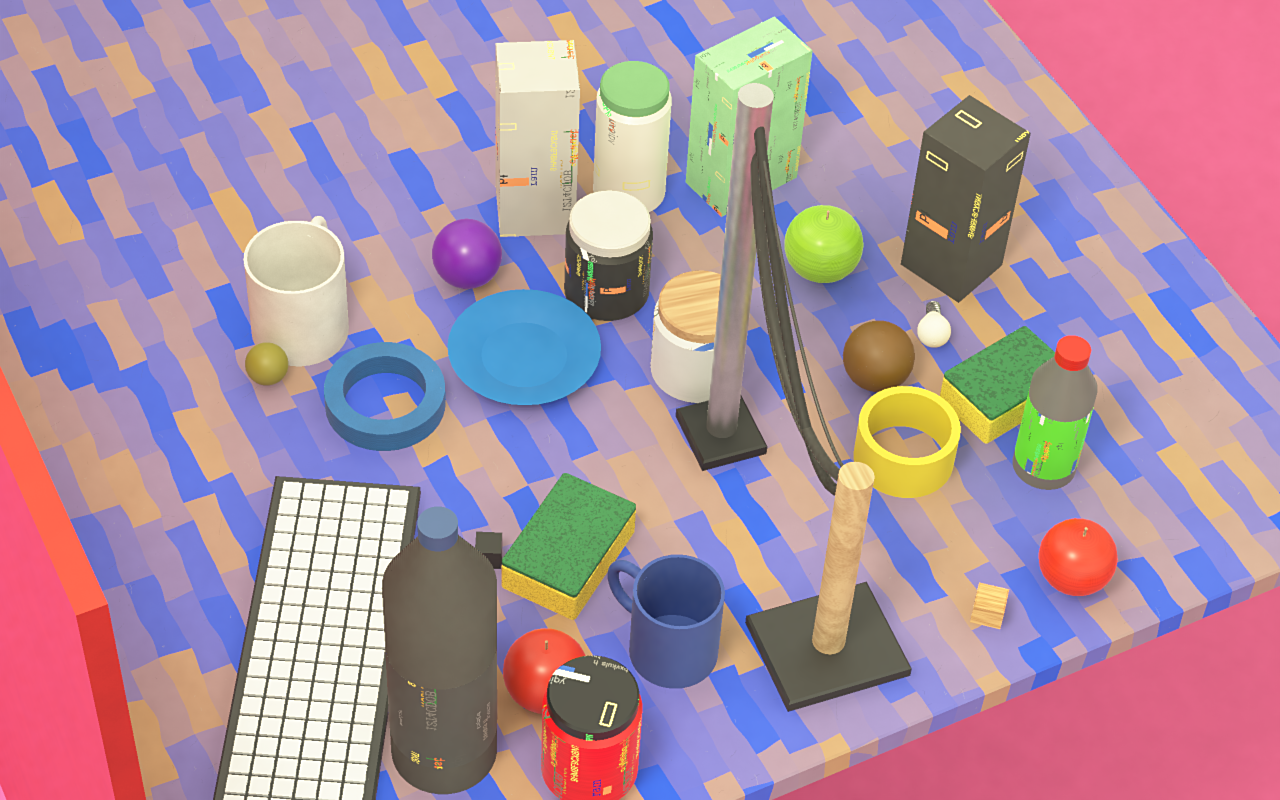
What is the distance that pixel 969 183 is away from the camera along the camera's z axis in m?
2.417

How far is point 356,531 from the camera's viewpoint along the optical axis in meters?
2.305

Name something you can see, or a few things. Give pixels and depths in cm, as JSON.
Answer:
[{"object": "cube", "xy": [490, 547], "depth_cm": 229.2}, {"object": "bottle", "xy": [441, 657], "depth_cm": 200.5}]

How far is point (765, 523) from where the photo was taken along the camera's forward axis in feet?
7.711

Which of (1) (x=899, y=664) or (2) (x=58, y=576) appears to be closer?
(2) (x=58, y=576)

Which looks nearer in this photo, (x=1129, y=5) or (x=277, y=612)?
(x=277, y=612)

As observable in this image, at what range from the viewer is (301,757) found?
215.8 centimetres

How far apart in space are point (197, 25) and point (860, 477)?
3.347ft

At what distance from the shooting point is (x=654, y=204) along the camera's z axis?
258.1 cm

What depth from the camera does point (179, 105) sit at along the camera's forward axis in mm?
2660

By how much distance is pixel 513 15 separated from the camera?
9.078 feet

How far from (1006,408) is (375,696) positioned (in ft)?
2.088

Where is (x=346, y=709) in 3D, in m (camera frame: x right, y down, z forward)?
(-0.244, 0.257, 2.186)

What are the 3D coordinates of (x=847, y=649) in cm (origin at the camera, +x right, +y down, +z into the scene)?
(17.7, 21.3, 224.8)

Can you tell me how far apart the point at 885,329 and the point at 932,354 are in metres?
0.090

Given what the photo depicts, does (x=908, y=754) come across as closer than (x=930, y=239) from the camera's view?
No

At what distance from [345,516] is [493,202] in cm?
42.2

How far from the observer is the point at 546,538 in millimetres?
2280
